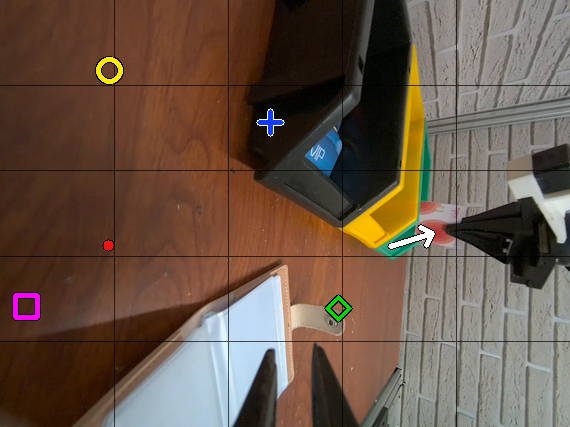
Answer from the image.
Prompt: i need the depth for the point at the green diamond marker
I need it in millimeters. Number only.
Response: 314

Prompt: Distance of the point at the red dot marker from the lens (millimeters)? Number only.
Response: 107

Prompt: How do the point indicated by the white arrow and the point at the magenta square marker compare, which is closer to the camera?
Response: point at the magenta square marker

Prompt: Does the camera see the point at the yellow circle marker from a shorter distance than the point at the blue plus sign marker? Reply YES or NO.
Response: YES

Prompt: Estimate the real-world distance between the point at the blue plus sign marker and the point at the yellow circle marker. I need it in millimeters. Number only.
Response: 84

